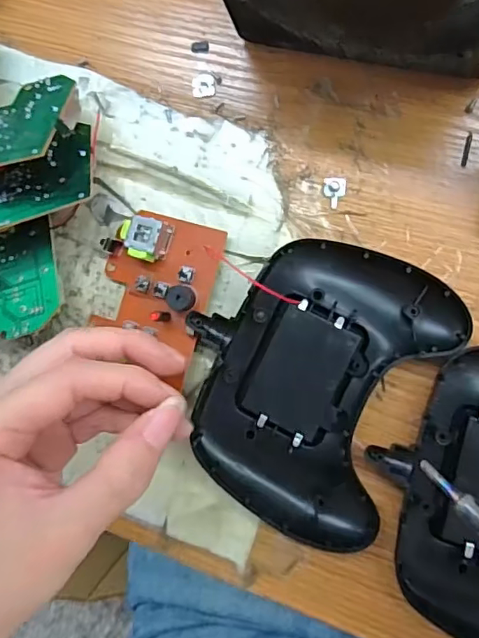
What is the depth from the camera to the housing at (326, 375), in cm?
23.6
